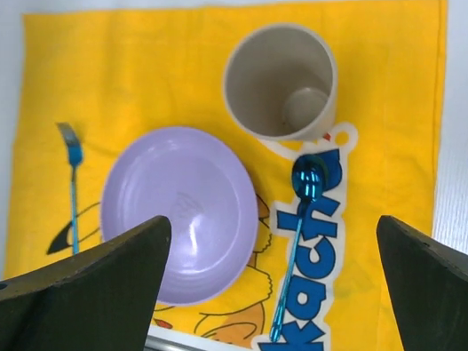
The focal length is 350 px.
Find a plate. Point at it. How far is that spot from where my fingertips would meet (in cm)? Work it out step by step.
Where the fingertips would meet: at (272, 221), depth ≈ 14.9 cm
Plate: at (178, 173), depth ≈ 40.4 cm
Forward = object depth − fingertip depth = 40.4 − 14.9 = 25.5 cm
Right of the fingertips ≈ -11.6 cm
Down from the fingertips ≈ -2.1 cm
Total distance = √(forward² + right² + down²) = √(25.5² + (-11.6)² + (-2.1)²) = 28.1 cm
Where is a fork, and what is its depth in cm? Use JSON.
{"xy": [69, 136], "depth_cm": 44.7}
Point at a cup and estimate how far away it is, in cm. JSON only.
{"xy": [280, 74], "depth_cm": 31.0}
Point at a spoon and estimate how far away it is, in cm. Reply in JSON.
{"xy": [310, 175], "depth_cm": 35.0}
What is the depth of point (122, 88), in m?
0.431
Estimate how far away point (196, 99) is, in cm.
40.4
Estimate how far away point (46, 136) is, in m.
0.460
